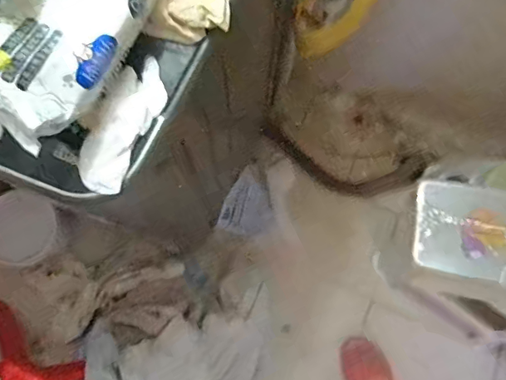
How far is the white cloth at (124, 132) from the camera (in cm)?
37.4
